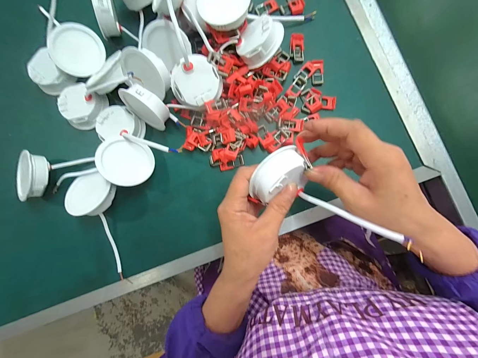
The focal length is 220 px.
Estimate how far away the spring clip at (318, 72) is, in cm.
32.8
